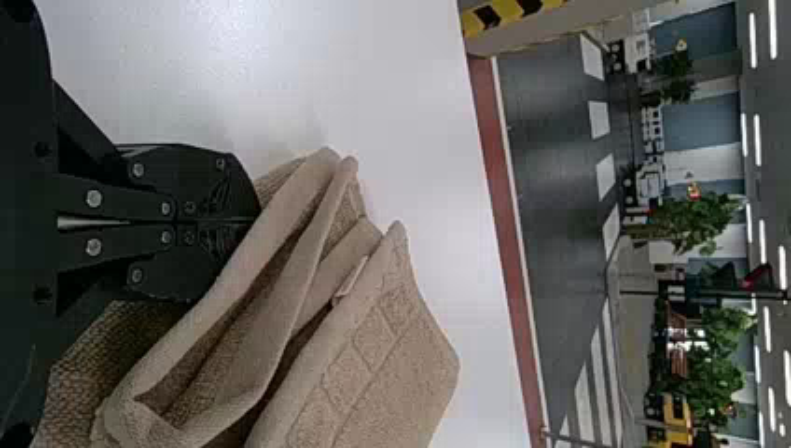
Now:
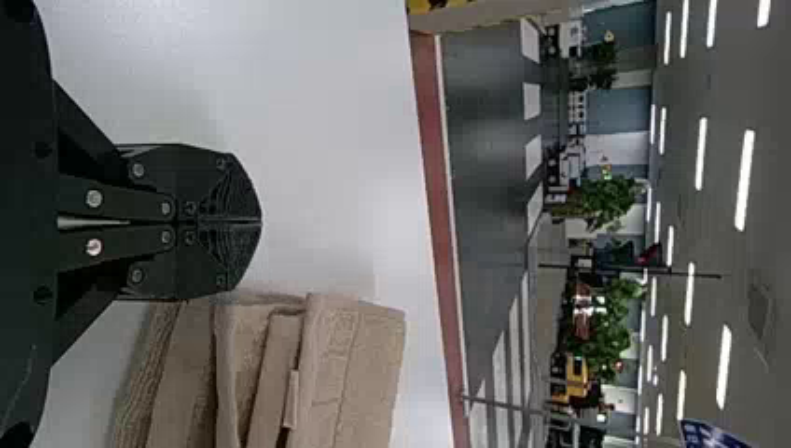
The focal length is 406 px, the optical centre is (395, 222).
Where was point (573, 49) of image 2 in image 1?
[641, 63]
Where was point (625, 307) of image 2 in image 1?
[732, 340]
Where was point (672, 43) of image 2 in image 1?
[759, 45]
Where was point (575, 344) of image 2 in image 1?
[673, 383]
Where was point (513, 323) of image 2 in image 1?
[597, 358]
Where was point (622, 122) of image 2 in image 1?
[706, 135]
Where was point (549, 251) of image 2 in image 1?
[632, 276]
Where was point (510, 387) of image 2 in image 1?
[597, 426]
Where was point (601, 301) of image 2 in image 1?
[700, 334]
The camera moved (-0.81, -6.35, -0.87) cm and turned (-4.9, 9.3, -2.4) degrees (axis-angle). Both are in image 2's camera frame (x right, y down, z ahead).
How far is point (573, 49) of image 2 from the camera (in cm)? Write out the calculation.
Match in image 1: (641, 63)
Lens distortion: small
Without the rotation = (641, 63) rotated by (4.9, -9.3, 2.4) degrees = (572, 45)
Parallax in y = 45 - 49 = -4 px, too small to triangulate
Depth by eye ≈ 875.5 cm
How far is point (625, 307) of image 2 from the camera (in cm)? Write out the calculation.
Match in image 1: (732, 340)
Lens distortion: small
Without the rotation = (732, 340) rotated by (4.9, -9.3, 2.4) degrees = (624, 304)
Parallax in y = 304 - 307 = -3 px, too small to triangulate
Depth by eye ≈ 1186.1 cm
